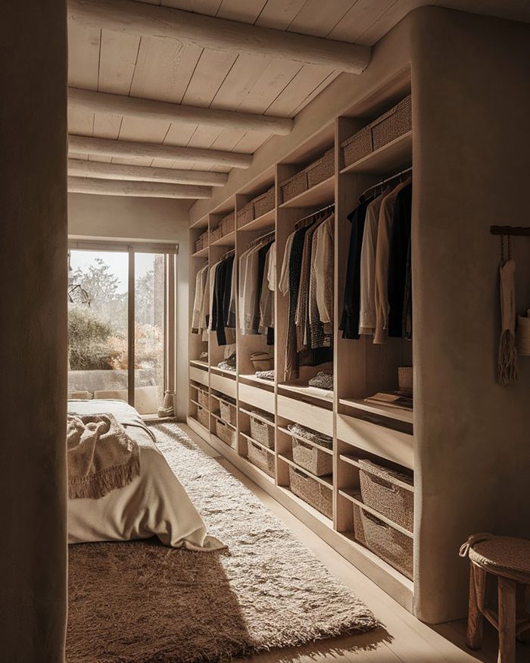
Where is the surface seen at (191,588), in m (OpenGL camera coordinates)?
(-0.32, -1.12, -2.40)

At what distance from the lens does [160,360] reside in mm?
6441

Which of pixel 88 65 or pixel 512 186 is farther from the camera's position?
pixel 88 65

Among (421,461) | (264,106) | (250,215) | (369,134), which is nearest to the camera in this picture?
(421,461)

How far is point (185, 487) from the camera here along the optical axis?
12.6 feet

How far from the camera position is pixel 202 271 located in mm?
5914

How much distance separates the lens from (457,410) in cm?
221

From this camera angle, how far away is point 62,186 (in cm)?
91

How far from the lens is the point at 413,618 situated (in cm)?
220

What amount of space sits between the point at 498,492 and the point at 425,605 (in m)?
0.54

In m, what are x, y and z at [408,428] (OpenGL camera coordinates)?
(0.70, -0.47, -2.68)

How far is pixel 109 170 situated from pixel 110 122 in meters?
0.99

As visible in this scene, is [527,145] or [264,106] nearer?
[527,145]

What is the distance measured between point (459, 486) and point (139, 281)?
4.87 meters

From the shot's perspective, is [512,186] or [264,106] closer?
[512,186]

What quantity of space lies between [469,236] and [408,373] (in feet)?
2.42

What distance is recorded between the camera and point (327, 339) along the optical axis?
316 centimetres

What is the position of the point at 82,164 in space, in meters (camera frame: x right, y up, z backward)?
(-1.54, 1.42, -4.64)

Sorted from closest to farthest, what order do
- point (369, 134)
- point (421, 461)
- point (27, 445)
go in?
point (27, 445) → point (421, 461) → point (369, 134)

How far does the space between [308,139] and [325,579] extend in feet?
7.91

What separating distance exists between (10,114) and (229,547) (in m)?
2.45

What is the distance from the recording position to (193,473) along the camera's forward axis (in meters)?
4.20

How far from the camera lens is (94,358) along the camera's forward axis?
6.18 meters
